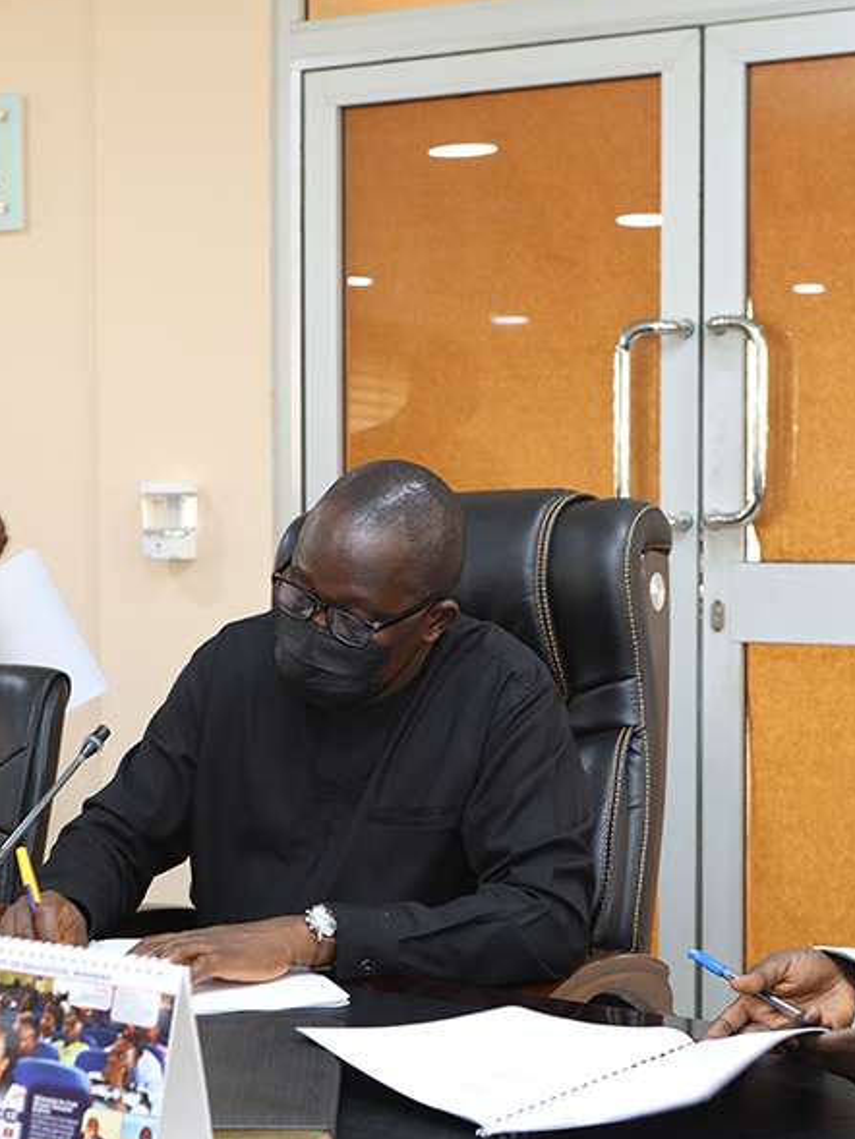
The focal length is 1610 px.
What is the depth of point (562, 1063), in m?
1.205
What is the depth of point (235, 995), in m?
1.459
